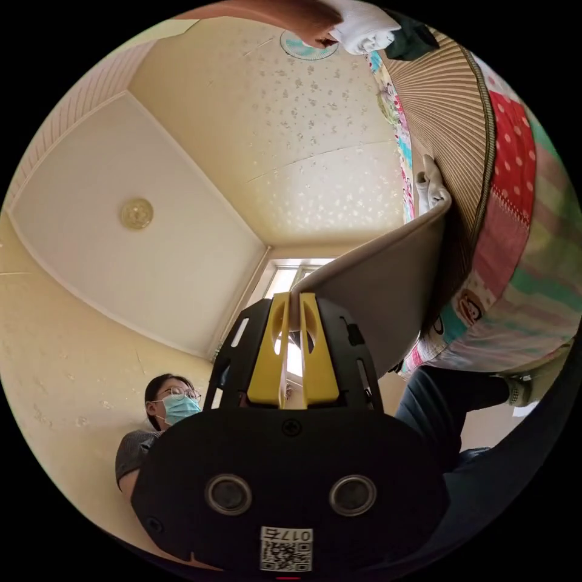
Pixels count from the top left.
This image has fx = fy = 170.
Does the surface at (162, 287) lie beyond 11 feet of the camera? Write 1 for yes and 0 for no.
0
What's the depth to the surface at (203, 188)?
The surface at (203, 188) has a depth from the camera of 5.9 feet.
Can you tell how far the surface at (342, 317) is from the camera?
The surface at (342, 317) sits 0.3 feet from the camera.
When you look at this photo, can you tell me which of the two, the surface at (294, 447) or the surface at (225, 236), is positioned farther away from the camera that took it?
Of the surface at (294, 447) and the surface at (225, 236), the one sitting further away is the surface at (225, 236).
quick check: the surface at (248, 239) or the surface at (249, 341) closer to cam?
In the comparison between the surface at (248, 239) and the surface at (249, 341), the closer to the camera is the surface at (249, 341).
